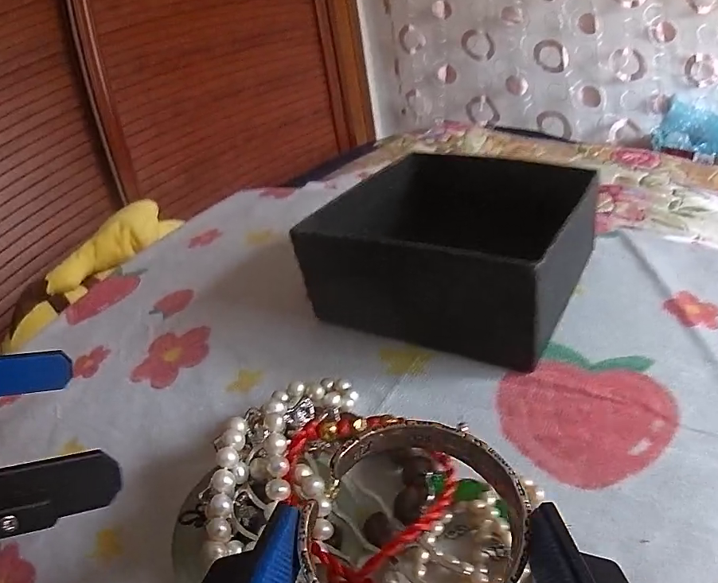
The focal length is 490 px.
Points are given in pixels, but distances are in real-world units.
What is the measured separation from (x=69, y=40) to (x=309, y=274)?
0.880 m

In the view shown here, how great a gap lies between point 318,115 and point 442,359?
1.240 meters

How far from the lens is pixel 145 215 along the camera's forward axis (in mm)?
681

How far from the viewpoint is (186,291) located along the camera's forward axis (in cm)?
35.0

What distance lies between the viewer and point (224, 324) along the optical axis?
29.7 centimetres

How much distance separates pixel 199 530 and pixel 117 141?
90.5 cm

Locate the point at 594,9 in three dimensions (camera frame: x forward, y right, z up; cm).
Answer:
(157.0, 86.7, 119.2)

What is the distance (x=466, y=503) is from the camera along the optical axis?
0.145m

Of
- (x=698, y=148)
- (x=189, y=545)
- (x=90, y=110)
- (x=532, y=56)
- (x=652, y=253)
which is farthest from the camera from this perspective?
(x=532, y=56)

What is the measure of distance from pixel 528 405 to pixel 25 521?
18.9 centimetres

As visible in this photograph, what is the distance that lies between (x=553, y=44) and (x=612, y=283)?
1930 mm

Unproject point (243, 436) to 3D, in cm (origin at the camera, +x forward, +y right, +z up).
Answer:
(15.7, -4.0, -4.7)

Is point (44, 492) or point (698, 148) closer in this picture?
point (44, 492)

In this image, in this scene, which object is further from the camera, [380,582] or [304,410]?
[304,410]

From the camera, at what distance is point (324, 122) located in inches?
53.59

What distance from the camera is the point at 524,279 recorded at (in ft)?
0.604

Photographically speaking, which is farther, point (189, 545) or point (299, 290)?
point (299, 290)

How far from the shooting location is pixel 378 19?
2106mm

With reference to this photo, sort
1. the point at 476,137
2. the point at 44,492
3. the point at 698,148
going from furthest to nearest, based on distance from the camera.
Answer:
the point at 698,148 → the point at 476,137 → the point at 44,492

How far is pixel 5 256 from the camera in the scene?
0.731m

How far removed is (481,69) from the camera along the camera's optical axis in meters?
1.994

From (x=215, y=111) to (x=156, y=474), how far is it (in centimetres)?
101.4

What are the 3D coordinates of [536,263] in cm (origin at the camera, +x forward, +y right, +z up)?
(17.9, 6.7, 1.2)
